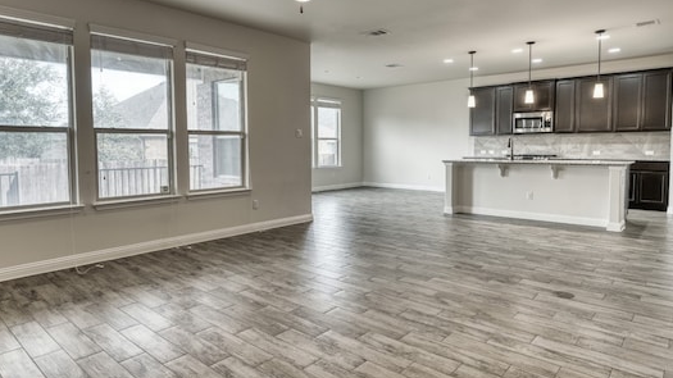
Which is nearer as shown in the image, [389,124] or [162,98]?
[162,98]

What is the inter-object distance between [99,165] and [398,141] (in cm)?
820

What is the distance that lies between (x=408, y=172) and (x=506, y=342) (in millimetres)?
8770

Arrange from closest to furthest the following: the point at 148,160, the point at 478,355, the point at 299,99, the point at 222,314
1. the point at 478,355
2. the point at 222,314
3. the point at 148,160
4. the point at 299,99

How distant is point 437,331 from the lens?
2.74 meters

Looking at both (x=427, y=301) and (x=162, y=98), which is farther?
(x=162, y=98)

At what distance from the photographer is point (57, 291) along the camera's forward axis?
341 centimetres

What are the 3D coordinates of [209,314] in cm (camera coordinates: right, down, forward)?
(-90, 88, 299)

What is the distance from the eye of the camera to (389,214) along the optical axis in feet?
23.6

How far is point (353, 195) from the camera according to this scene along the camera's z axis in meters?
9.92

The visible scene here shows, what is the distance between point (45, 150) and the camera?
3889 mm

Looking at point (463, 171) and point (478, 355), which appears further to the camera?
point (463, 171)

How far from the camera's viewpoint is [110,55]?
167 inches

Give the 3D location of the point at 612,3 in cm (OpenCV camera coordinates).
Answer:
(303, -205, 467)

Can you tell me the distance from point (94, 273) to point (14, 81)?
1864 mm

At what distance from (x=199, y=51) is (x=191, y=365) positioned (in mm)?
3851

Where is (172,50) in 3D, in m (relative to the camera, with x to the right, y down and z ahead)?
(-1.88, -1.58, 4.73)

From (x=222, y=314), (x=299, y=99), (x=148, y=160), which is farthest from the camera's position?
(x=299, y=99)

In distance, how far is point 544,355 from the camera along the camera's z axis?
244 centimetres

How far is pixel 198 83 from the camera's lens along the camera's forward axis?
16.6ft

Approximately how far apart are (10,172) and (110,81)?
1264 millimetres

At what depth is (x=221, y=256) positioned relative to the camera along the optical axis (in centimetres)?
450

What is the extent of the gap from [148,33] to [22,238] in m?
2.39
